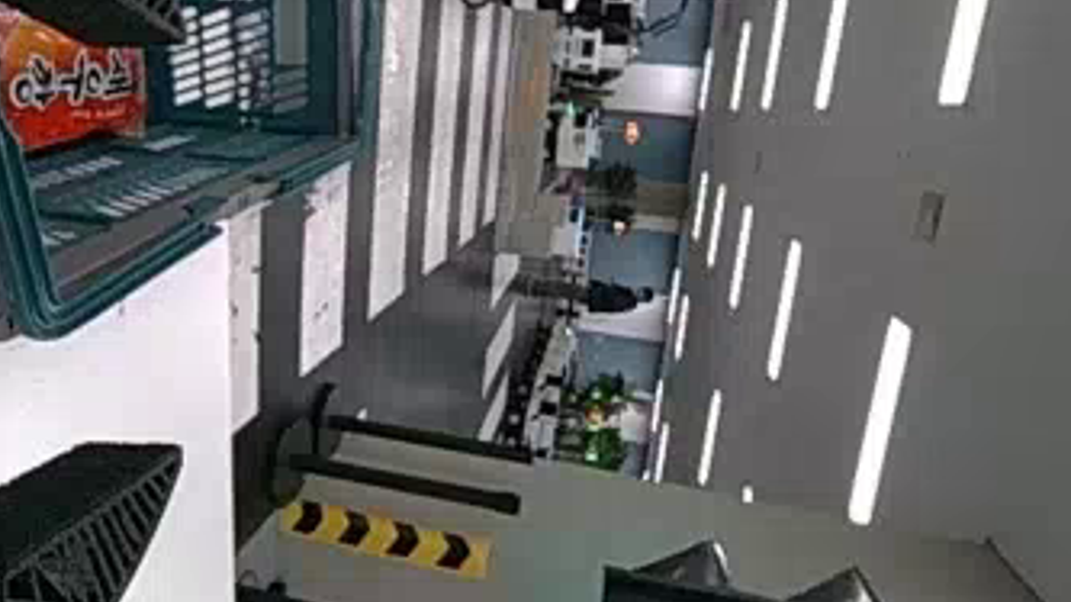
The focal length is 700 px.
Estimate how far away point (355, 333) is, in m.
3.206
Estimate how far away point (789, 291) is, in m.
5.949
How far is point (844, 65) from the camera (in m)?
5.365
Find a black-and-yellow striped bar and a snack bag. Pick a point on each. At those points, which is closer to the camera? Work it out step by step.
Black-and-yellow striped bar: at (374, 536), depth: about 253.2 cm
Snack bag: at (72, 85), depth: about 36.9 cm
Comparison: 36.9 < 253.2
Answer: snack bag
